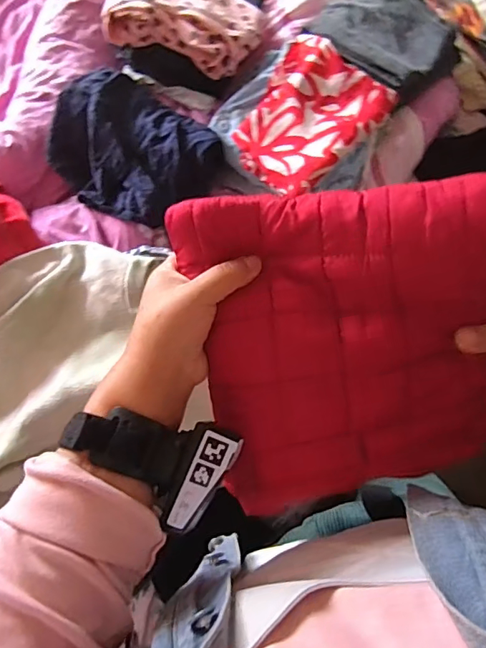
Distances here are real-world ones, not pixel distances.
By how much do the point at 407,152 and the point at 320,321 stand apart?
55.6 cm

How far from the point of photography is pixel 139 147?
2.378 feet

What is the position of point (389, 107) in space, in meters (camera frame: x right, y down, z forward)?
(0.222, -0.329, 0.704)

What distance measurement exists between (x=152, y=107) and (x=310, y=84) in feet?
0.811

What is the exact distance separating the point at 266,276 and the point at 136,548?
7.48 inches

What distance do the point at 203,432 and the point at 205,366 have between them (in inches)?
1.96

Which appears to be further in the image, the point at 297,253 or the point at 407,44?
the point at 407,44

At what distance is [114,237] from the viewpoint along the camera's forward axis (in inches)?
28.10

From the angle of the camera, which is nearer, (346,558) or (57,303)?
(346,558)

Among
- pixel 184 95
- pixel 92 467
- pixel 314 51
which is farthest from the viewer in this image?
pixel 184 95

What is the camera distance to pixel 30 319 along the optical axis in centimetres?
62.8

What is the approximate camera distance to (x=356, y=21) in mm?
788

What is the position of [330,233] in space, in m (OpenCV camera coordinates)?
(0.058, -0.060, 0.310)

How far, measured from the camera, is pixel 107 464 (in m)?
0.295

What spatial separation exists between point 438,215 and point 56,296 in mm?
507

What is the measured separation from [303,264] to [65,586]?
23.3 centimetres

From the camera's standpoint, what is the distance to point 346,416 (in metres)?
0.337

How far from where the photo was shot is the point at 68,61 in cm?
79.4

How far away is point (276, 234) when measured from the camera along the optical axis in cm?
32.7

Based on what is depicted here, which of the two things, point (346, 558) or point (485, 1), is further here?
point (485, 1)

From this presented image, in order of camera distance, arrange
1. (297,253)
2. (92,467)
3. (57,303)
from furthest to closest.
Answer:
(57,303), (297,253), (92,467)

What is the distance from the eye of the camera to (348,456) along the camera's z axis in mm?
352

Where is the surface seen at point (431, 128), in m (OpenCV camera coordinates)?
(0.315, -0.325, 0.769)
